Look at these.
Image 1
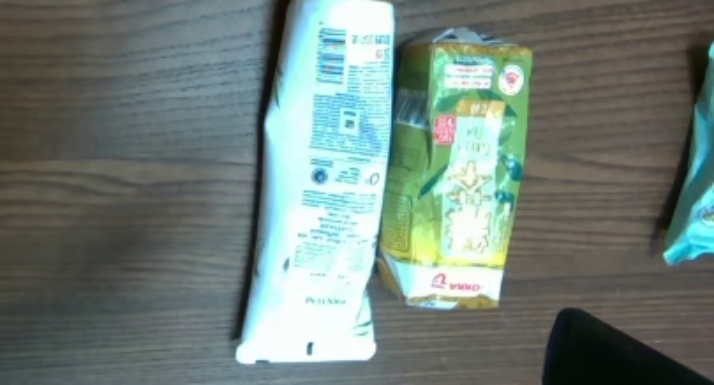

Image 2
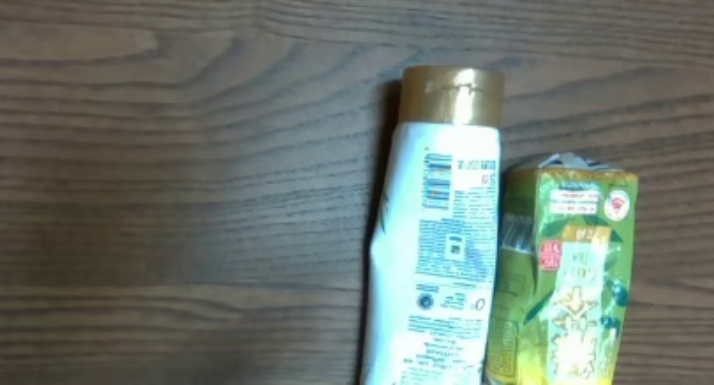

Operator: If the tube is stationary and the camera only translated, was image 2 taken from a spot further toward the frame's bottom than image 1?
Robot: No.
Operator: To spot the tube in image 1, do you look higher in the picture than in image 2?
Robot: Yes.
